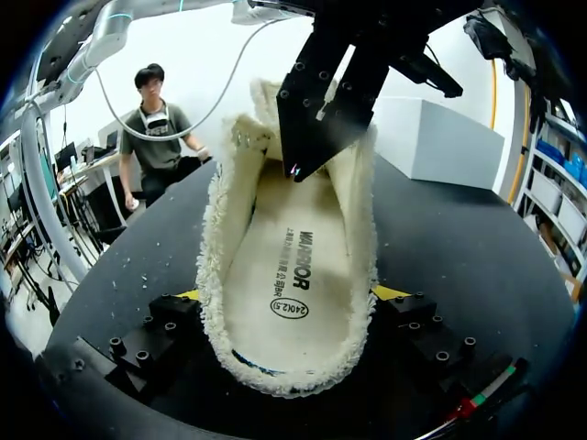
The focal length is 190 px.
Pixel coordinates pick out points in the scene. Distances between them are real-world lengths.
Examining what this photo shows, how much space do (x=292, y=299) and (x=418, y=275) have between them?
0.341 ft

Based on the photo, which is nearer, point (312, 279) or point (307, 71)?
point (307, 71)

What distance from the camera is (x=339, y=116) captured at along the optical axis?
3.15 inches

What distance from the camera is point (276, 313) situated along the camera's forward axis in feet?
0.273

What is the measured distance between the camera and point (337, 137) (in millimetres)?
85

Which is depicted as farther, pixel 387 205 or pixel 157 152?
pixel 157 152

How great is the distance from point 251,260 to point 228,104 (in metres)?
1.559

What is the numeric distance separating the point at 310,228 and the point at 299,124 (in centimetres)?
7.1

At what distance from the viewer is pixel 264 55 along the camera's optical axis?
105.0cm

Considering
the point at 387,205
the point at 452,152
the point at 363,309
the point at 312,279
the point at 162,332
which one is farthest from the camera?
the point at 452,152

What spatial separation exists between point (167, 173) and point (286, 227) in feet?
3.952

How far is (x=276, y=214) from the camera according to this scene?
13.6cm

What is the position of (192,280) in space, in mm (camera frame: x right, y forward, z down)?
(-76, 123, 46)

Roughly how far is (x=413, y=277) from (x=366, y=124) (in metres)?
0.115

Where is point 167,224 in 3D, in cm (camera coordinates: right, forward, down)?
(-14.3, 18.4, 0.7)

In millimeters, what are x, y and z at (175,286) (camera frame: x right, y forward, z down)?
(-88, 117, 51)

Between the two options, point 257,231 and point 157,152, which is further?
point 157,152

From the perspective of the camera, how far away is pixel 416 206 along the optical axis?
211 mm

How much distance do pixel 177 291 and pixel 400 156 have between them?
391 millimetres

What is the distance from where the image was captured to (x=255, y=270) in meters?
0.101

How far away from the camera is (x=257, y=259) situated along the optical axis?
10.6 cm

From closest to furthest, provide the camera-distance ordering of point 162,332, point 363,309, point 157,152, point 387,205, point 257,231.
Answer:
1. point 162,332
2. point 363,309
3. point 257,231
4. point 387,205
5. point 157,152

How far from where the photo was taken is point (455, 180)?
282 mm
